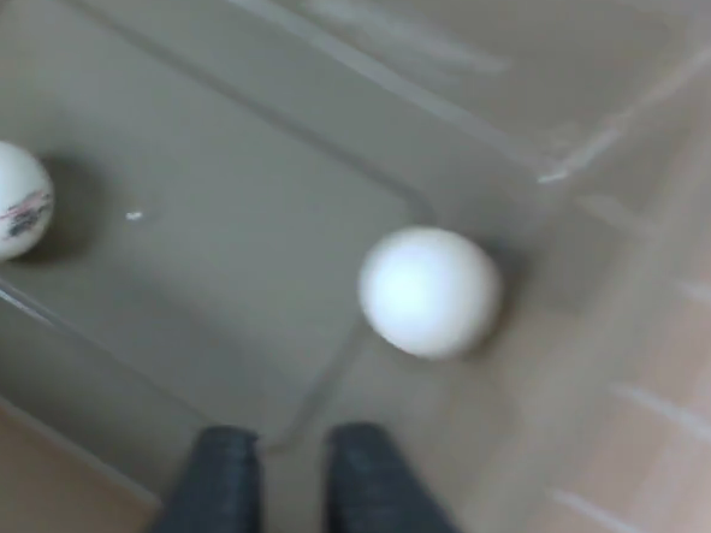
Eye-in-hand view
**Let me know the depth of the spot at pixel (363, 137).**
37.4 centimetres.

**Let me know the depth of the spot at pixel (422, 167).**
37.2 centimetres.

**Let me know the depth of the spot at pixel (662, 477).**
35.8 centimetres.

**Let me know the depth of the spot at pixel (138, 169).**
37.1 centimetres.

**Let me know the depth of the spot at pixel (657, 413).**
36.1 centimetres.

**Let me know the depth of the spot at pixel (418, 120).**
37.5 centimetres.

